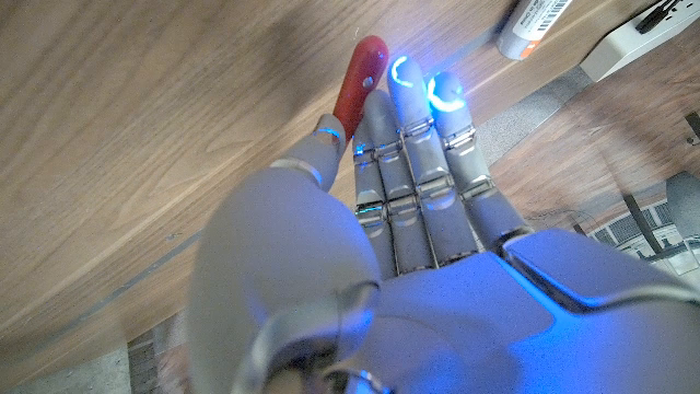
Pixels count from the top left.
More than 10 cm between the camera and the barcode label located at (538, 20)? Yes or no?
yes
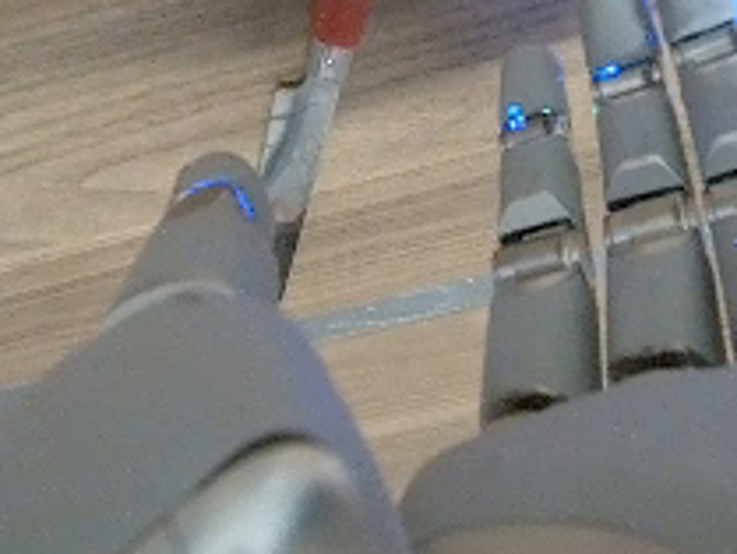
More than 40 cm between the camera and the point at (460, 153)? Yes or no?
no
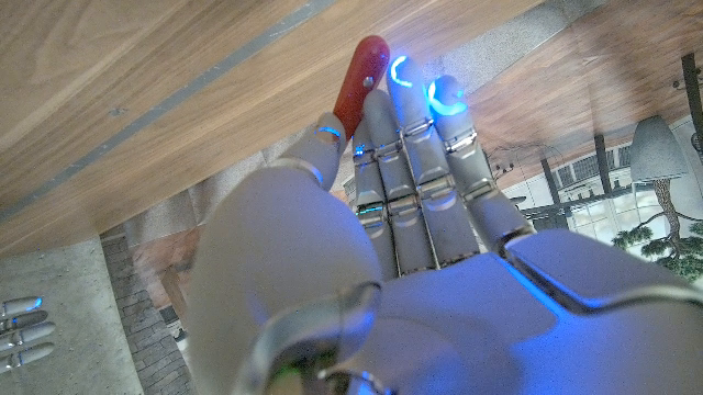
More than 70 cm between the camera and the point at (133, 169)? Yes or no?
no
